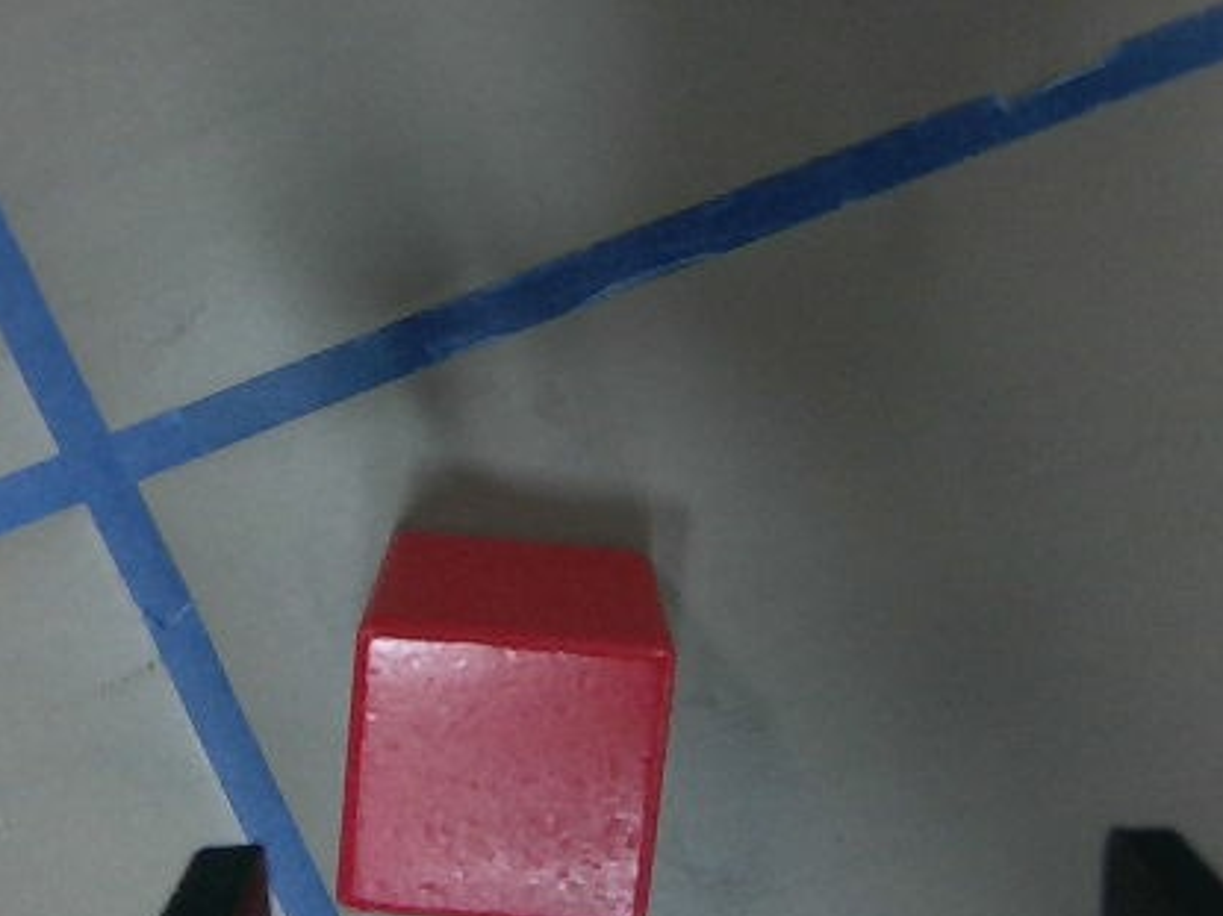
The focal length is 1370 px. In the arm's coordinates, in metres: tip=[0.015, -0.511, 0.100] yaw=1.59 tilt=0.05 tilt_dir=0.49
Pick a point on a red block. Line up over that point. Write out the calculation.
Red block: at (514, 673)
Where the gripper would land: (646, 700)
Gap right in the image ≈ -0.020 m
Gap up in the image ≈ 0.005 m
Image right, in the arm's axes = (cos(yaw), sin(yaw)) = (cos(1.59), sin(1.59)) = (-0.019, 1.000)
Image up, in the arm's axes = (-sin(yaw), cos(yaw)) = (-1.000, -0.019)
Move = gap right * image right + gap up * image up = -0.020 * (-0.019, 1.000) + 0.005 * (-1.000, -0.019) = (-0.005, -0.020) m
Target = tip + move = (0.015, -0.511) + (-0.005, -0.020) = (0.010, -0.531) m
Length of the move = sqrt((-0.005)^2 + (-0.020)^2) = 0.021 m
Lined up to begin with (within 0.02 m)? 0.021 >= 0.02, so no
